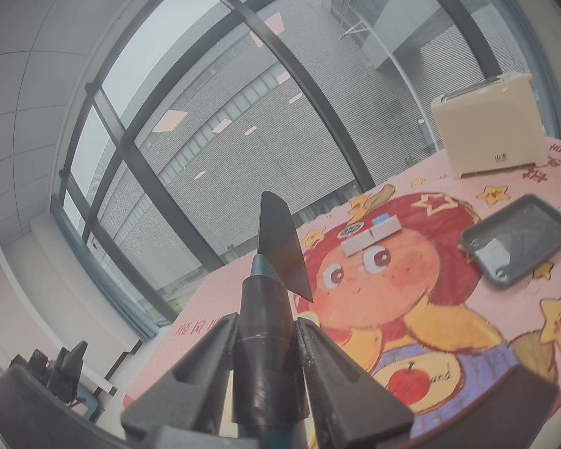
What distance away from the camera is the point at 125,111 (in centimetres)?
117.7

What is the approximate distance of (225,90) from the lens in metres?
1.07

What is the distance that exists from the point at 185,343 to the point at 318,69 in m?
1.46

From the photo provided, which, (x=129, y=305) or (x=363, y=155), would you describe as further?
(x=129, y=305)

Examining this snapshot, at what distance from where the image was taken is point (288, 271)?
0.13m

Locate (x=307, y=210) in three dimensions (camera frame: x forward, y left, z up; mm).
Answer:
(1397, -205, 104)

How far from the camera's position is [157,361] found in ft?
1.18

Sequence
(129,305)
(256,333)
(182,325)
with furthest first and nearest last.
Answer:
(129,305) → (182,325) → (256,333)

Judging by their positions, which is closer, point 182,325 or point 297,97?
point 182,325

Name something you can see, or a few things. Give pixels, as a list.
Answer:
- grey tray (519, 237)

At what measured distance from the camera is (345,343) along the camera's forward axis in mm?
194

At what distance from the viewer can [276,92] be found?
3.440 feet

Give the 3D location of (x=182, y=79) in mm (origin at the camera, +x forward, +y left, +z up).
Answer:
(1046, 732, 1123)

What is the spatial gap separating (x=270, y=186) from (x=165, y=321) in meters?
2.71

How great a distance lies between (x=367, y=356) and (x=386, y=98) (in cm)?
134.3

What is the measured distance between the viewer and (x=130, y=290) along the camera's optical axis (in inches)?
88.36

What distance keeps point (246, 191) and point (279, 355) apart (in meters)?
1.40

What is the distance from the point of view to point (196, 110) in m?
1.15
